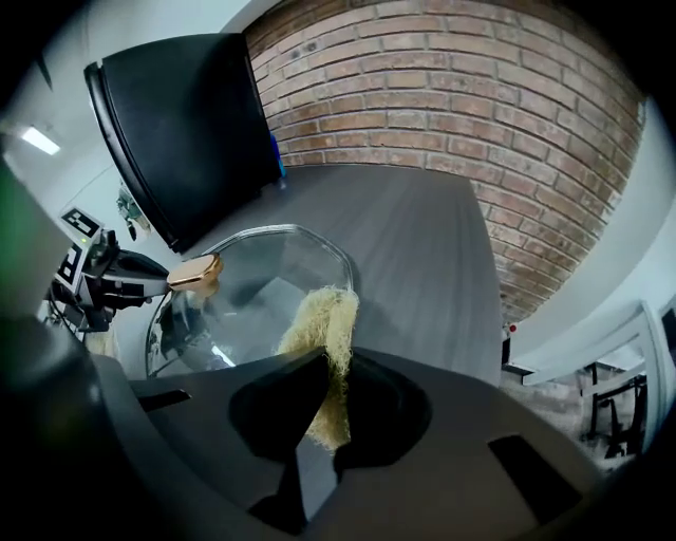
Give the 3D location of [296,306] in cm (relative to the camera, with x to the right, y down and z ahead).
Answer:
(-4.1, 4.3, 16.2)

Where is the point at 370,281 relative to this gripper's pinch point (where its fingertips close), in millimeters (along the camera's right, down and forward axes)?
(45, -37, 64)

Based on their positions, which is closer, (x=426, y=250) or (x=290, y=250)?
(x=426, y=250)

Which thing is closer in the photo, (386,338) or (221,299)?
(386,338)

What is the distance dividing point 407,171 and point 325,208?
31.1 cm

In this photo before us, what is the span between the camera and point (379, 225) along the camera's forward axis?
238 millimetres

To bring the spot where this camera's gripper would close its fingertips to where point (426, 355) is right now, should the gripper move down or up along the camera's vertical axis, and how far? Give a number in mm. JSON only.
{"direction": "down", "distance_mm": 20}

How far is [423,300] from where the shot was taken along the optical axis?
0.477 ft

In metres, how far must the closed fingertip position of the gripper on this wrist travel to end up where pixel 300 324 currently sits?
0.026

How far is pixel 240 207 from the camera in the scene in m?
0.401

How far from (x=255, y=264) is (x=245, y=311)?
0.076 meters

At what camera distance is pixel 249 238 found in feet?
0.890

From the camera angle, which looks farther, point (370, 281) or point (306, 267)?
point (306, 267)

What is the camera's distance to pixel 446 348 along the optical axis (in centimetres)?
11.0

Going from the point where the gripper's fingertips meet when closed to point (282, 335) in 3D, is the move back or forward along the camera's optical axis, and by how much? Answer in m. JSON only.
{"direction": "forward", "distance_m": 0.035}

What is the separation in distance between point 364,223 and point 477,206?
0.251 meters

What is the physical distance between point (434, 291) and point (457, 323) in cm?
4.0

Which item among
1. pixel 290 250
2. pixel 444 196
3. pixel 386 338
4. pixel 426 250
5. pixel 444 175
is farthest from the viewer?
pixel 444 175

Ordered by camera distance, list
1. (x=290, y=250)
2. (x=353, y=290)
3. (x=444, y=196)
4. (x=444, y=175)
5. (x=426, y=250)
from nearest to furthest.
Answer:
1. (x=353, y=290)
2. (x=426, y=250)
3. (x=290, y=250)
4. (x=444, y=196)
5. (x=444, y=175)

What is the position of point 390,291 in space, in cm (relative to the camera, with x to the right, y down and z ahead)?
(5.7, 2.5, 15.9)

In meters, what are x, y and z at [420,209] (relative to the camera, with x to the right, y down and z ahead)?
(0.154, -0.102, 0.257)

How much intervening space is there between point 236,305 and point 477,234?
1.174 ft

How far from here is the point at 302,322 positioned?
12.2 centimetres

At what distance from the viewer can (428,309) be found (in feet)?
0.453

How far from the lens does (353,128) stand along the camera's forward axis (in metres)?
0.431

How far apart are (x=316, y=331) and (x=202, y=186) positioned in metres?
0.414

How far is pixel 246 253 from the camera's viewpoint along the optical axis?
0.792 ft
